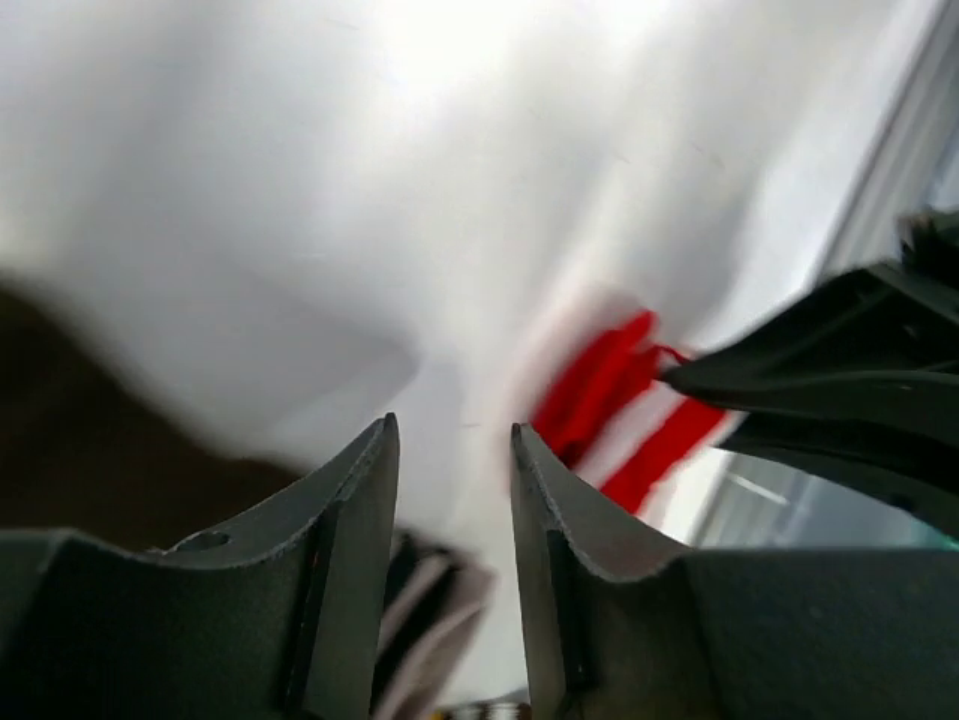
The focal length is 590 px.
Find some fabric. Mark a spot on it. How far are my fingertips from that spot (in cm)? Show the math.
Where the fingertips would meet: pixel (453, 433), depth ≈ 14.9 cm
Fabric: pixel (618, 426), depth ≈ 19.5 cm
Ahead = object depth - fingertip depth = 19.5 - 14.9 = 4.6 cm
Right of the fingertips ≈ 5.3 cm
Down from the fingertips ≈ 0.3 cm
Straight-line distance = √(ahead² + right² + down²) = √(4.6² + 5.3² + 0.3²) = 7.0 cm
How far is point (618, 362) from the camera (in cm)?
21.1
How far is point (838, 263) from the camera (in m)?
0.315
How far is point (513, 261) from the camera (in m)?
0.189
